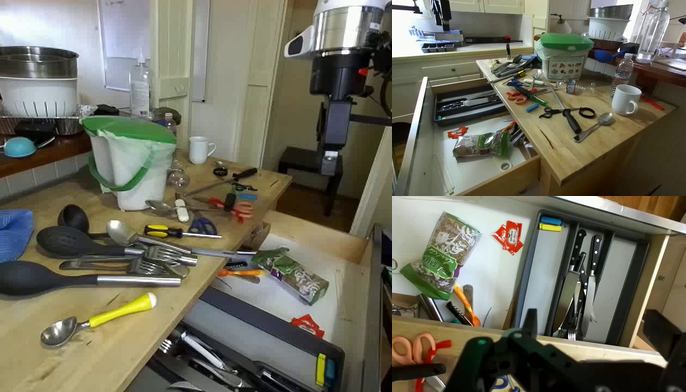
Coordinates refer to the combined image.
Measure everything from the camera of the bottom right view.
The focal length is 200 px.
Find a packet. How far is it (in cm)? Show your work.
Location: (442, 257)
Opposite edges: (419, 290), (468, 224)
Apparent size = √((468 - 419)² + (290 - 224)²) = 82 px
Real size ≈ 22.0 cm
Depth = focal length × real size / apparent size = 200 × 22.0 / 82 = 53.7 cm
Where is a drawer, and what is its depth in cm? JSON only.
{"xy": [496, 280], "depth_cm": 57.7}
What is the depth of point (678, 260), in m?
1.202
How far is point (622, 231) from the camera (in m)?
0.561
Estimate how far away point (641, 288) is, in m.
0.598
